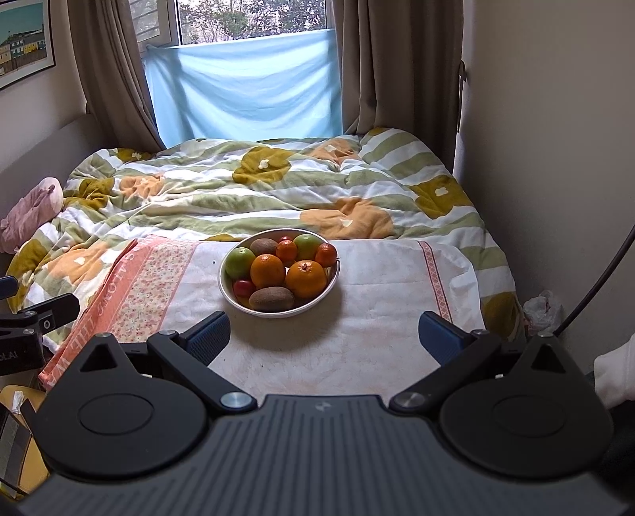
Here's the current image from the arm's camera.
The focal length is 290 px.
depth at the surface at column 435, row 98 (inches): 51.8
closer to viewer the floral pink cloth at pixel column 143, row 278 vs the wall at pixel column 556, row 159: floral pink cloth
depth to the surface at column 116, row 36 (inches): 40.4
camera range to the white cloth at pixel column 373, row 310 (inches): 17.7
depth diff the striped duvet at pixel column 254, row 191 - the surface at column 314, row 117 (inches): -20.5
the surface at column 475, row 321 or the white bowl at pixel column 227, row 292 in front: surface at column 475, row 321
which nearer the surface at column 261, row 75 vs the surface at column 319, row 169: surface at column 319, row 169
